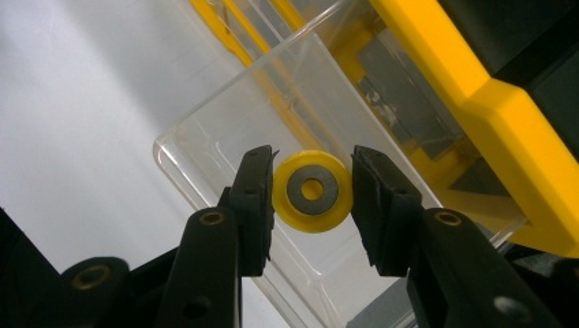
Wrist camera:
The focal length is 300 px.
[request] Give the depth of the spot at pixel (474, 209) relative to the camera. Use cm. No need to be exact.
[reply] Estimated at 16 cm.
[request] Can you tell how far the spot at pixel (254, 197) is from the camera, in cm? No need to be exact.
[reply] 7 cm or so.
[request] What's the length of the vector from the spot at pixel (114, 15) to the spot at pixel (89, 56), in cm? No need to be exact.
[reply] I'd say 6 cm.
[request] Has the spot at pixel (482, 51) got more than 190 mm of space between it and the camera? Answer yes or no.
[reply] No.
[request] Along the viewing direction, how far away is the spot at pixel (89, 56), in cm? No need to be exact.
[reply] 38 cm, roughly.
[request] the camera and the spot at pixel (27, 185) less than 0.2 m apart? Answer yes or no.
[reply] No.
